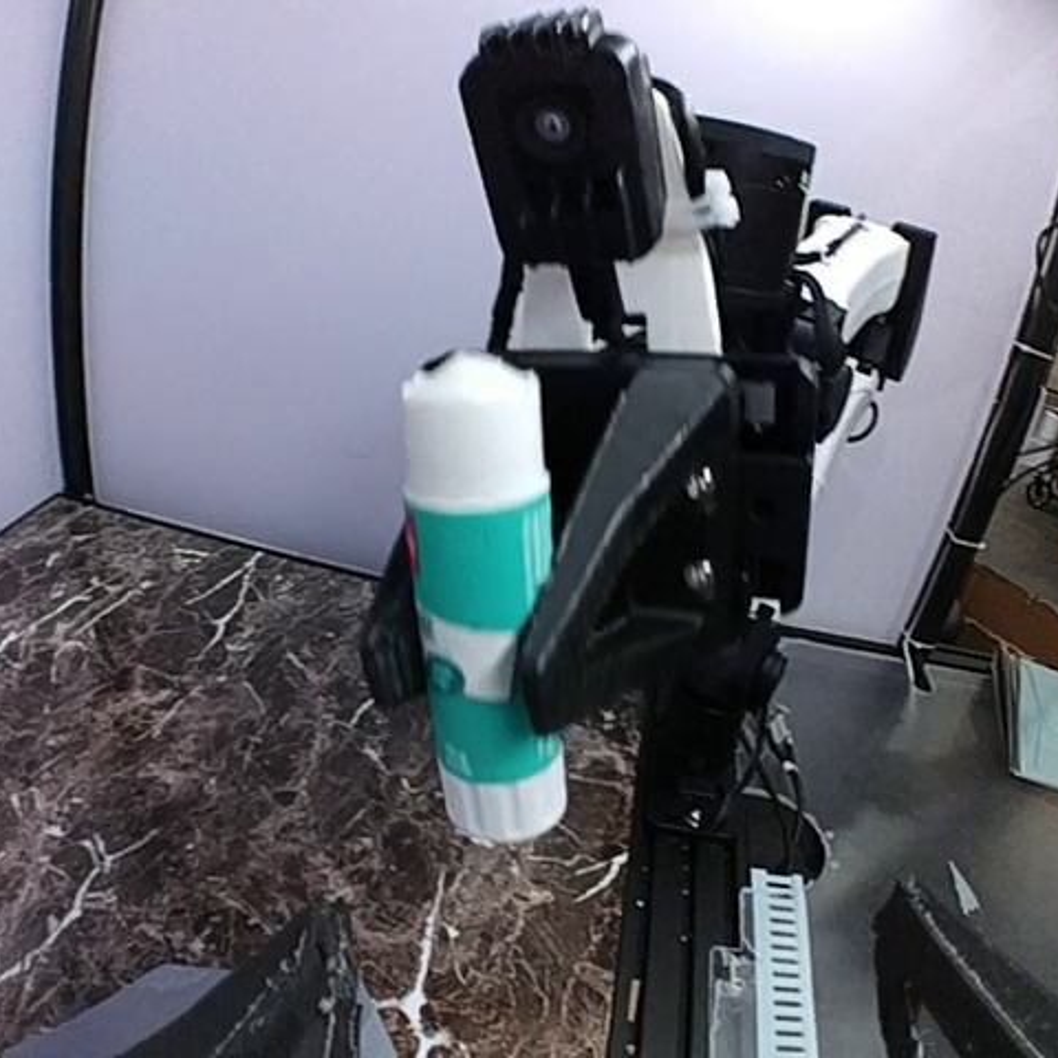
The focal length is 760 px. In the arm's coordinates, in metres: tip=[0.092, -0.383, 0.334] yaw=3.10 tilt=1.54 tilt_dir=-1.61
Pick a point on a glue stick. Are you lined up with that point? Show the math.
Glue stick: at (477, 474)
Where the gripper would land, going straight down: below the image
Gap right in the image ≈ -0.030 m
Gap up in the image ≈ 0.039 m
Image right, in the arm's axes = (cos(yaw), sin(yaw)) = (cos(3.10), sin(3.10)) = (-0.999, 0.042)
Image up, in the arm's axes = (-sin(yaw), cos(yaw)) = (-0.042, -0.999)
Move = gap right × image right + gap up × image up = -0.030 × (-0.999, 0.042) + 0.039 × (-0.042, -0.999) = (0.028, -0.040) m
Target = tip + move = (0.092, -0.383) + (0.028, -0.040) = (0.120, -0.423) m
Length of the move = √(0.028² + (-0.040)²) = 0.049 m
Lined up (within 0.02 m)? 0.049 ≥ 0.02, so no
